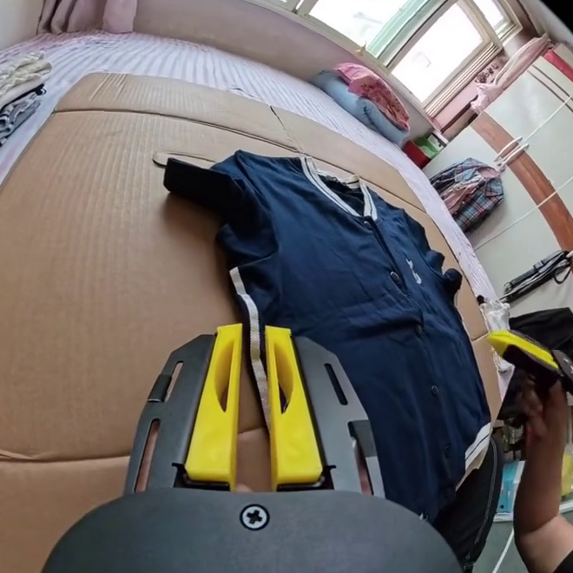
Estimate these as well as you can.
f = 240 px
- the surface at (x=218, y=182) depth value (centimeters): 33.0
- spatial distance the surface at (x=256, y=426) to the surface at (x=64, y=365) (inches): 8.5
